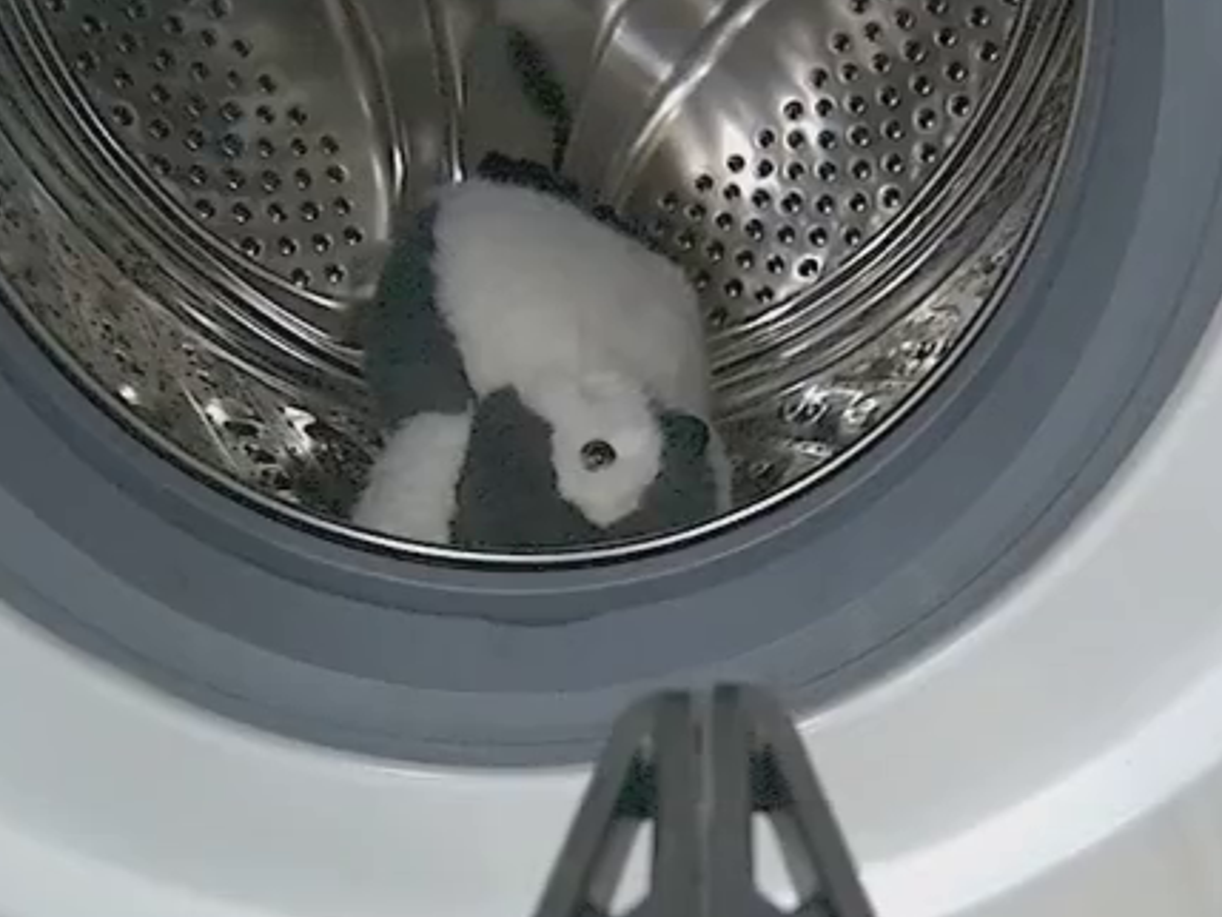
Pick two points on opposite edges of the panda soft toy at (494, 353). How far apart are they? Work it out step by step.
Actual size ≈ 14.4 cm
Edge pixels: (362, 352), (704, 357)
Apparent size = √((704 - 362)² + (357 - 352)²) = 342 px
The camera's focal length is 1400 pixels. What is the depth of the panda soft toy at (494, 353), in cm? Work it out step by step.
Depth = focal length × actual size / apparent size = 1400 × 14.4 / 342 = 58.9 cm
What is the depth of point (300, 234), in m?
0.650
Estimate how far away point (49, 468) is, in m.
0.361
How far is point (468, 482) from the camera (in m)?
0.526
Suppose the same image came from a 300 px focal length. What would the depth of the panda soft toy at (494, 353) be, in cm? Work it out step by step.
Depth = focal length × actual size / apparent size = 300 × 14.4 / 342 = 12.6 cm
